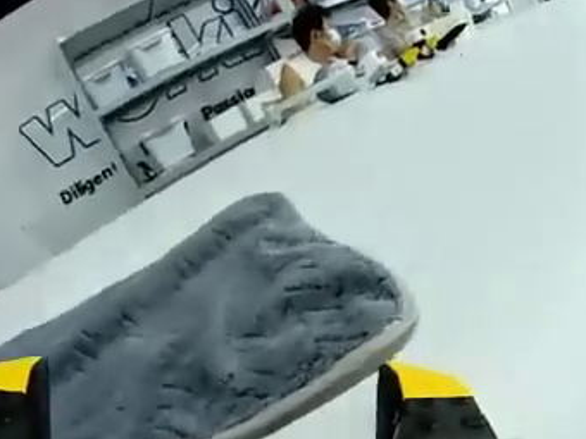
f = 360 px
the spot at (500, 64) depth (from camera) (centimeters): 49.5
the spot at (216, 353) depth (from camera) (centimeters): 19.5
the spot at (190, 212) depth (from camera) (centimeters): 60.4
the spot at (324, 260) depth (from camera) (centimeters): 23.0
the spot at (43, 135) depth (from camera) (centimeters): 220.7
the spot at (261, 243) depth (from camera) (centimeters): 30.3
